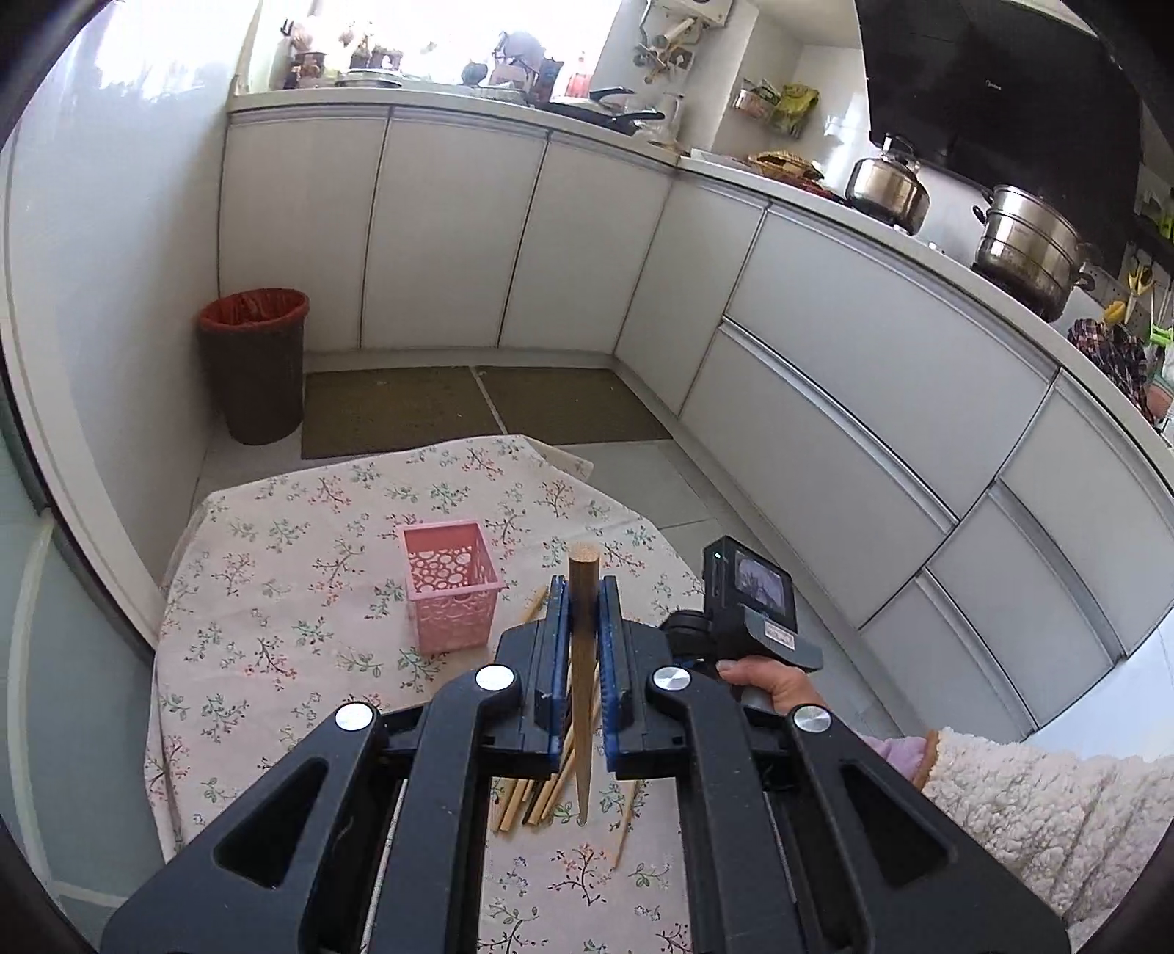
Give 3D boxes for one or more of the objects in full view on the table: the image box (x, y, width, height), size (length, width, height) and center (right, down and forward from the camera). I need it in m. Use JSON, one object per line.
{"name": "pink plastic basket", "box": [398, 521, 107, 134], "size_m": [0.085, 0.080, 0.101], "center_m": [-0.121, 0.101, 0.381]}

